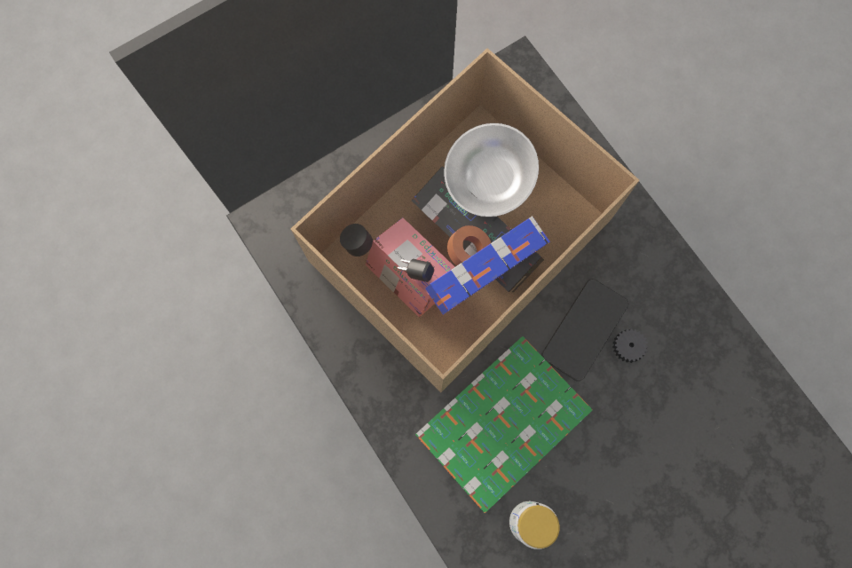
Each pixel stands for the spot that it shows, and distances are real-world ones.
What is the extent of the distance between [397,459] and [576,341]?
0.33 meters

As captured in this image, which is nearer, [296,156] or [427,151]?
[427,151]

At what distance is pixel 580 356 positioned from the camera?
1172 millimetres

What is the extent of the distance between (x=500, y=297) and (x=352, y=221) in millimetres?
270

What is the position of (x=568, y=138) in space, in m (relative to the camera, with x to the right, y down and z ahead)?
(0.214, -0.219, 1.129)

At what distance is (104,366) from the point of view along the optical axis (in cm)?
209.8

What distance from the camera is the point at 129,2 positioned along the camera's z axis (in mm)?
2381

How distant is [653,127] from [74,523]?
1.99 metres

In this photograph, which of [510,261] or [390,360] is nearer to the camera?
[510,261]

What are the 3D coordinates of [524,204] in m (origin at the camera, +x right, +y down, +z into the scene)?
(0.163, -0.131, 1.239)

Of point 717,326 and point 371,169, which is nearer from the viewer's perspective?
point 371,169

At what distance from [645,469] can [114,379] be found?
5.018 feet

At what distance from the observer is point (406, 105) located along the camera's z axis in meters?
1.80

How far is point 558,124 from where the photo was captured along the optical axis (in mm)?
1121

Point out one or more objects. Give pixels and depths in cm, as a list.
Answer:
- gear (635, 343): 116.8 cm
- box (486, 264): 106.5 cm

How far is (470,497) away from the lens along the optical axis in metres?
1.13

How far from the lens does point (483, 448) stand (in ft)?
3.71

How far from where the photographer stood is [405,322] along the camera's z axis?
119.1 cm
